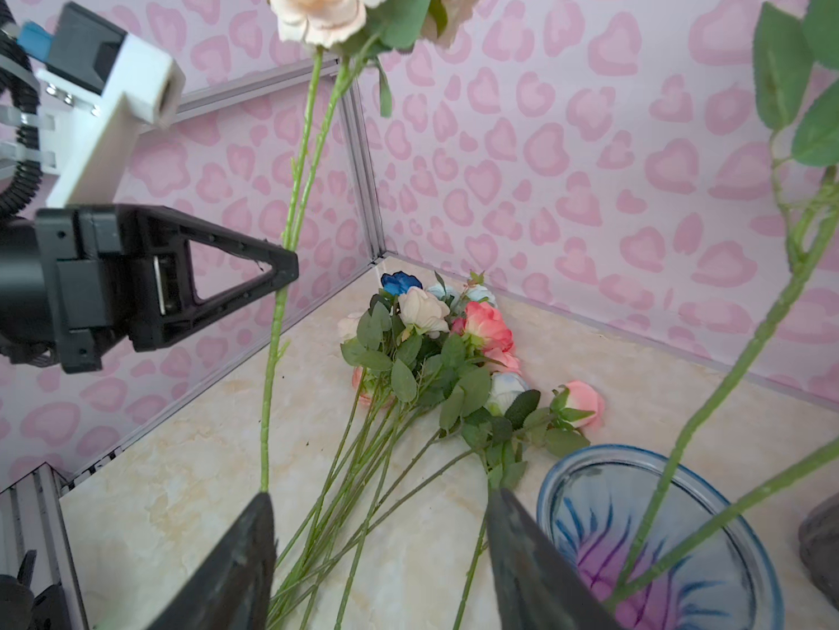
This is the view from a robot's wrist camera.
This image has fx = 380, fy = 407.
### fingertips—the vase near 720,592 distance (metres)? Digits only.
0.204

